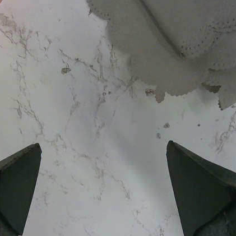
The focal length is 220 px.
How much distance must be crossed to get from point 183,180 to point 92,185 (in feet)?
0.440

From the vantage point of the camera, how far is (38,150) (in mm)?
144

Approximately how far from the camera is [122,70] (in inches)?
7.95

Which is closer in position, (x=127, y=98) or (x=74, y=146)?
(x=127, y=98)

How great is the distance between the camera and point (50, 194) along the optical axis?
0.804 ft

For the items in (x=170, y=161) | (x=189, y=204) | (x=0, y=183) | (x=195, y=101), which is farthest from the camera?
(x=195, y=101)

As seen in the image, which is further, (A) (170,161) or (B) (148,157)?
(B) (148,157)

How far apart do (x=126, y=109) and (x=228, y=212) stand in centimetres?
14.0

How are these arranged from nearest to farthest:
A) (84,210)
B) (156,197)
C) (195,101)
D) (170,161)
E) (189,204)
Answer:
(189,204) < (170,161) < (195,101) < (156,197) < (84,210)

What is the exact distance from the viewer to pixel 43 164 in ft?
0.787

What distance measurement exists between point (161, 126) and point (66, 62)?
110 mm

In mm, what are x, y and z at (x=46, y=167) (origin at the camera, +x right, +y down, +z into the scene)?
(-80, 56, 240)

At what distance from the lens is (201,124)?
195 millimetres

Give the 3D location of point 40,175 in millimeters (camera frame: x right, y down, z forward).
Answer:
(-89, 66, 244)

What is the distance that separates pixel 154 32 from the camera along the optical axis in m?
0.184

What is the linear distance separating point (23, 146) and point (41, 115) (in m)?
0.045

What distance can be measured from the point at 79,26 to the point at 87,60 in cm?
3.2

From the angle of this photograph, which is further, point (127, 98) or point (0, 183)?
point (127, 98)

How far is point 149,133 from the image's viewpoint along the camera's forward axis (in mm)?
207

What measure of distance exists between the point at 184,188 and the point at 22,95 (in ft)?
0.617

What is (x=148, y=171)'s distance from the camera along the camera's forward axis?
0.214 m

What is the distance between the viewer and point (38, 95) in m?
0.226

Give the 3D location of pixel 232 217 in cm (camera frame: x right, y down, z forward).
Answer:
(3.8, 3.3, 7.4)
